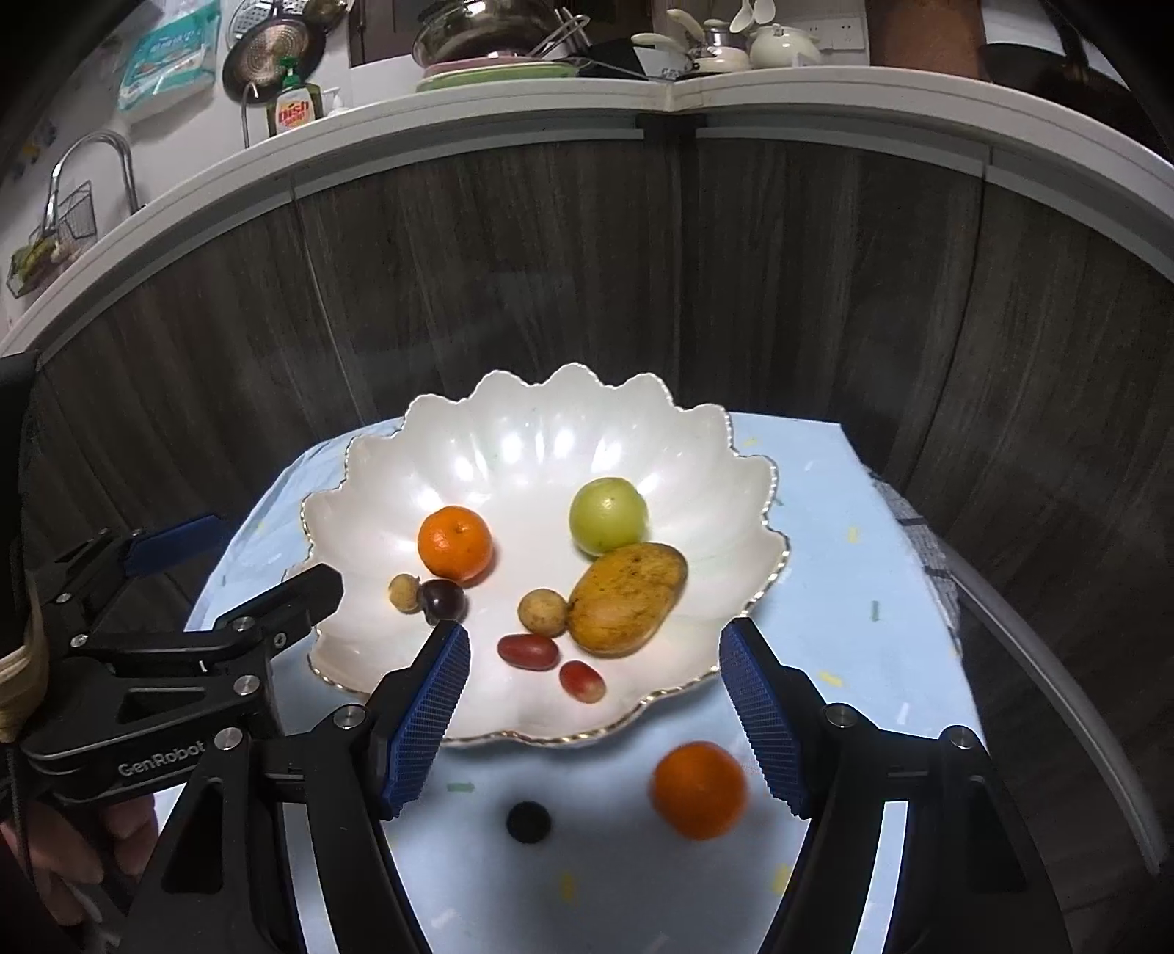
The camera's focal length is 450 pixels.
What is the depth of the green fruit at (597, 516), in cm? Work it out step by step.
Real size ≈ 4.6 cm
Opposite edges: (569, 526), (645, 502)
Apparent size = √((645 - 569)² + (526 - 502)²) = 80 px
Depth = focal length · real size / apparent size = 450 · 4.6 / 80 = 25.9 cm
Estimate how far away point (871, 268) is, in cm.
29.3
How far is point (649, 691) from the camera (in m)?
0.18
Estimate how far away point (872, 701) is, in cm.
19.4
